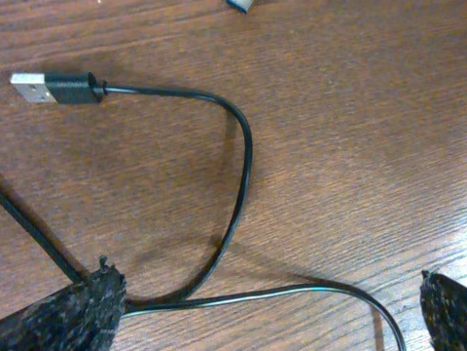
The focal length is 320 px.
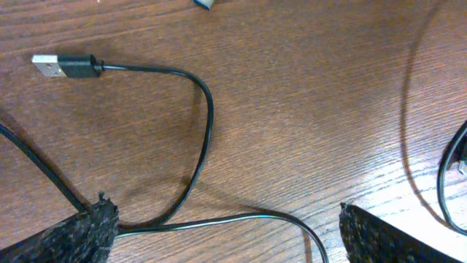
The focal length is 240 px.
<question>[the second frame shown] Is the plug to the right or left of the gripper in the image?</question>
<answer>left</answer>
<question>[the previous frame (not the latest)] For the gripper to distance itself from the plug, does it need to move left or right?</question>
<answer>right</answer>
